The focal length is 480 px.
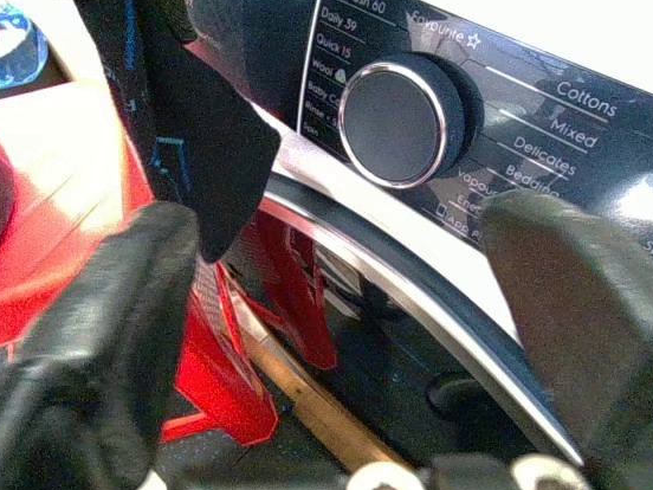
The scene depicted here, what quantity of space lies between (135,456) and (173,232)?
0.035 metres

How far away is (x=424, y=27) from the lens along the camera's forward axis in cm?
17.4

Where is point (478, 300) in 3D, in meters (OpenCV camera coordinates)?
(0.074, 0.026, 0.233)

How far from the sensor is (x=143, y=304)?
64 millimetres

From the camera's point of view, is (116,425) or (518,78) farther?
(518,78)

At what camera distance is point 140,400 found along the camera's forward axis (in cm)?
6.5

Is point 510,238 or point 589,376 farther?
point 510,238

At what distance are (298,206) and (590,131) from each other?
16.7 centimetres

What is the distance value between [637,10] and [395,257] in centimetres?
15.1

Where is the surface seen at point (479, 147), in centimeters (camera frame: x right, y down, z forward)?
(5.8, -3.7, 18.1)

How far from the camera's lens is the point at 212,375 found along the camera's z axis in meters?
0.530

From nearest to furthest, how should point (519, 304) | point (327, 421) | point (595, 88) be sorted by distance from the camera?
point (519, 304) < point (595, 88) < point (327, 421)

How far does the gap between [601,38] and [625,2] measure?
10 mm

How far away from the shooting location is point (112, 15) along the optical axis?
134mm

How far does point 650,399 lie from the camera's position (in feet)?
0.207

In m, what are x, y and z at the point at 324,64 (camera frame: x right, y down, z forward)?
(-0.001, -0.082, 0.214)

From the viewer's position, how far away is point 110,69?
0.469 feet

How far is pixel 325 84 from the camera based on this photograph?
0.722 ft

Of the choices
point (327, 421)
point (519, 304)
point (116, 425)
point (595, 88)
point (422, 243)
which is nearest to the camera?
point (116, 425)

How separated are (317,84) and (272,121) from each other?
4.9 centimetres

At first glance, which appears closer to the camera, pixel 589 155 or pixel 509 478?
pixel 509 478

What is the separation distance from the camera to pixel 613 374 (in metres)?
0.067

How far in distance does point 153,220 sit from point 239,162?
0.505ft
